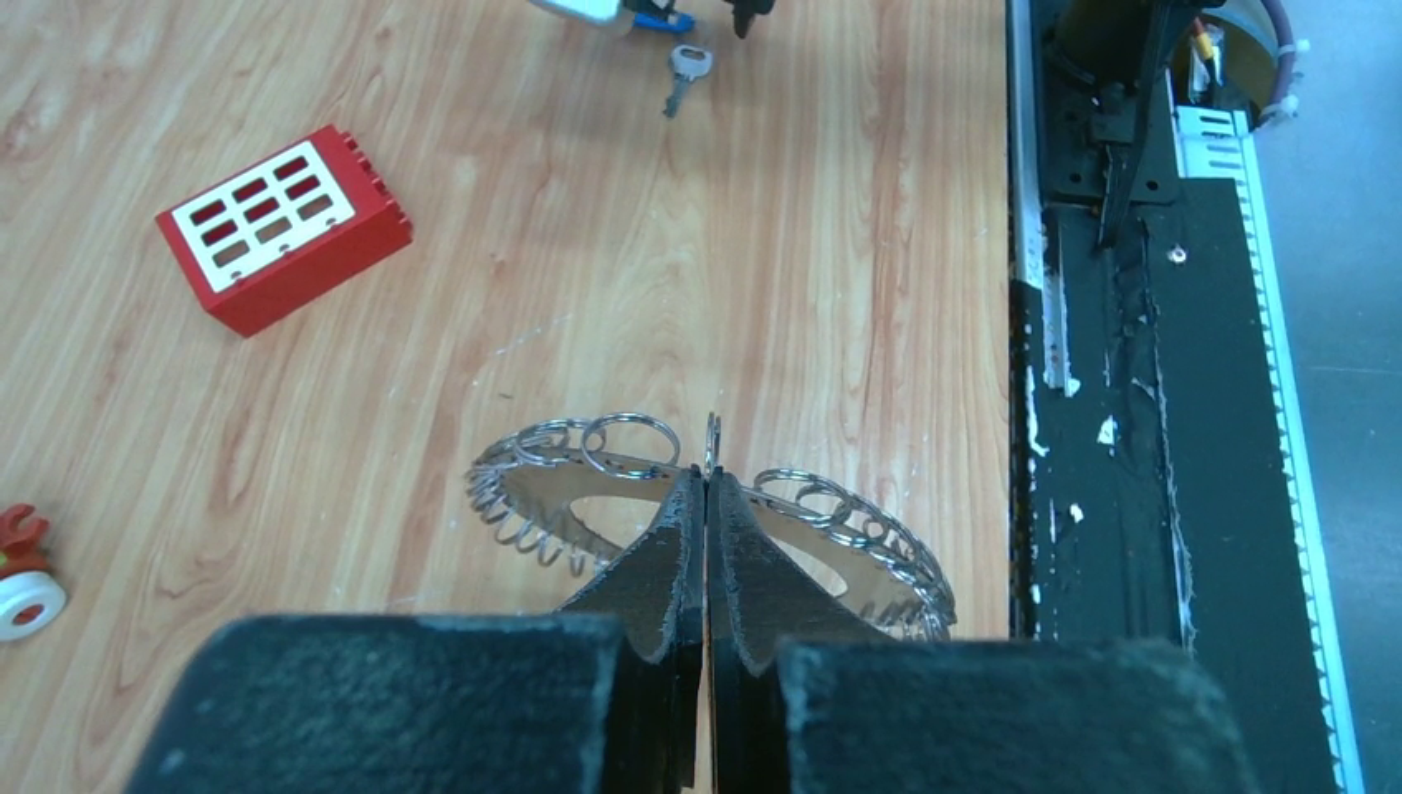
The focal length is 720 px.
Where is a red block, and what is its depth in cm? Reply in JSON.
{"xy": [295, 224], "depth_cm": 34.1}
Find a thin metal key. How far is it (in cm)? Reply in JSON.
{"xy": [688, 57], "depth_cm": 41.4}
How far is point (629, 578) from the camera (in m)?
0.091
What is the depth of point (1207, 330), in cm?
35.0
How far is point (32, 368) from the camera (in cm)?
35.2
